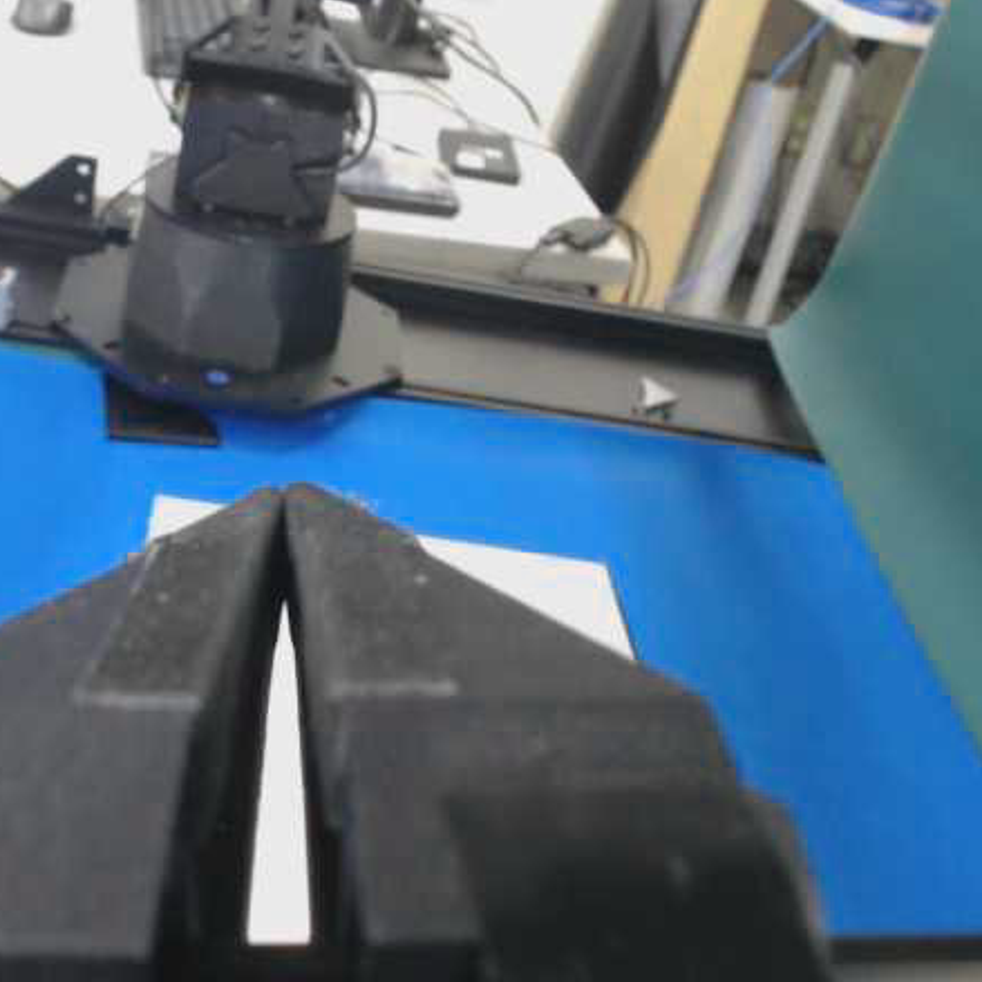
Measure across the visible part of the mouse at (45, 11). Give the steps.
True size ≈ 6.0 cm
Endpoints: (12, 11), (72, 11)
Apparent size = 72 - 12 = 60 px
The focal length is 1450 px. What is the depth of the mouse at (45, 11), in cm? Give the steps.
Depth = focal length × true size / apparent size = 1450 × 6.0 / 60 = 145.0 cm
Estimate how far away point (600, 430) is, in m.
0.831
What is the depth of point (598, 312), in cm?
95.6
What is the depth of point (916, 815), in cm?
58.4
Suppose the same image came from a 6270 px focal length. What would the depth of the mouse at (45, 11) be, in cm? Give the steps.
Depth = focal length × true size / apparent size = 6270 × 6.0 / 60 = 627.0 cm
